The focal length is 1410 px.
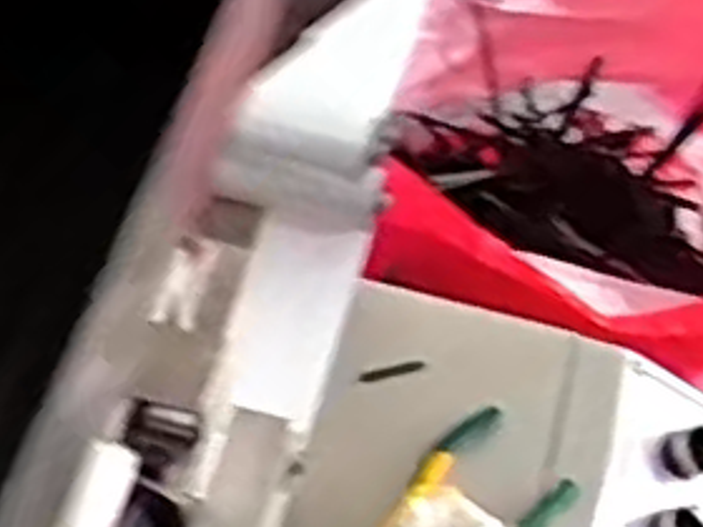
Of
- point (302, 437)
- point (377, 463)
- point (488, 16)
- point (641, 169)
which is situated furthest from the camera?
point (641, 169)

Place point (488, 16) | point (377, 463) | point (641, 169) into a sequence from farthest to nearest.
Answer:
point (641, 169)
point (488, 16)
point (377, 463)

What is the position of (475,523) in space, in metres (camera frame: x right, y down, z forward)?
(0.062, 0.129, 0.700)

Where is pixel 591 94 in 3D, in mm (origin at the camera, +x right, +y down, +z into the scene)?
(172, -121, 1030)

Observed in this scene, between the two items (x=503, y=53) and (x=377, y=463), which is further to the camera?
(x=503, y=53)

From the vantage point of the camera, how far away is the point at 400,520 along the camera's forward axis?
70.2 centimetres

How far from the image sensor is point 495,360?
798mm

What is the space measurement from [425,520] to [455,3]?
38.4cm

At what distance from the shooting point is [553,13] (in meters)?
0.95

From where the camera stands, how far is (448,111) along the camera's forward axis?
102.7 cm

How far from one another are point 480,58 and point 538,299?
241 millimetres

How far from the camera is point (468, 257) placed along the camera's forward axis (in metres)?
0.82

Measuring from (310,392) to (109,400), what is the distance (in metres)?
0.16

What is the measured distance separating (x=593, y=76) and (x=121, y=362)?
51.0 centimetres

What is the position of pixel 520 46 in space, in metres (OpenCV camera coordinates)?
(0.116, -0.149, 0.984)

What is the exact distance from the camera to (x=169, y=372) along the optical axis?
63.3 centimetres

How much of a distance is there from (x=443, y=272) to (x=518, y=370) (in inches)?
2.89

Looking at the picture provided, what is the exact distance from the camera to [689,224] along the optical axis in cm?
102.7

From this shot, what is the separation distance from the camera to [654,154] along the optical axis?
104.6 cm

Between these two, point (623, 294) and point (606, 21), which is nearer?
point (623, 294)

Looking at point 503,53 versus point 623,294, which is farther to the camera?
point 503,53

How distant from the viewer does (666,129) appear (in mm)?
1043

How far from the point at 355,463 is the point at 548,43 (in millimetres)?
350
